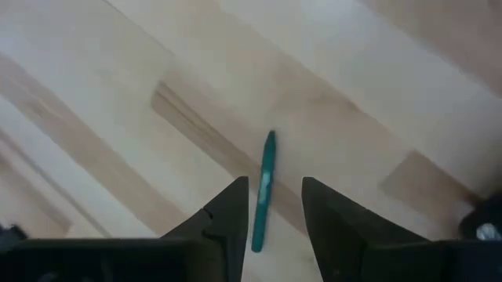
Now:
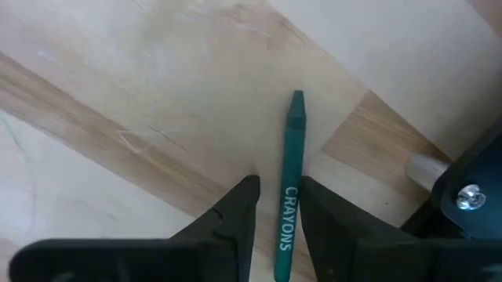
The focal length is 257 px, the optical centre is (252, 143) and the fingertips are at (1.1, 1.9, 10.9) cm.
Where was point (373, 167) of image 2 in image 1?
[419, 204]
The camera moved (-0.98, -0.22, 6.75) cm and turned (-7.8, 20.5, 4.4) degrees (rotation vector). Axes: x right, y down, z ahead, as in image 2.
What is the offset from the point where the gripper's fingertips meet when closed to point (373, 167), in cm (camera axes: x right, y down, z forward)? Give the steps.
Same point in image 1: (419, 204)
Lens distortion: small
Corrected for the turn = (419, 204) rotated by (7.8, -20.5, -4.4) degrees = (309, 154)
Disparity in x = 309 − 373 = -64 px
Pixels from centre = 309 − 252 = 57 px
Depth = (focal length × move right − pixels from centre × move ahead) / disparity = (257 × (-0.98) − 57 × 6.75) / (-64) = (-251.86 − 384.75) / (-64) = -636.61 / (-64) = 9.9 cm
Right of the camera = (x − centre x) × depth / focal length = (373 − 252) × 9.9 / 257 = 4.7 cm
Down from the camera = (y − centre y) × depth / focal length = (167 − 143) × 9.9 / 257 = 0.9 cm
Offset = (right, down, depth) − fingertips = (4.7, 0.9, 9.9) − (1.1, 1.9, 10.9) = (3.6, -1.0, -1.0) cm
Would the fingertips close on that exact spot? maybe
